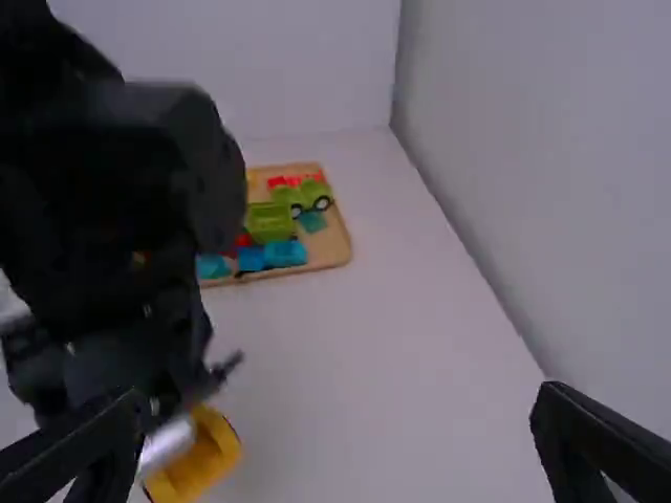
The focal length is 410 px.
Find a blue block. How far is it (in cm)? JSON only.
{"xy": [283, 254], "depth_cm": 56.5}
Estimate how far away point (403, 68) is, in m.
0.817
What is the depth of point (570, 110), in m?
0.413
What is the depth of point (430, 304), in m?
0.539
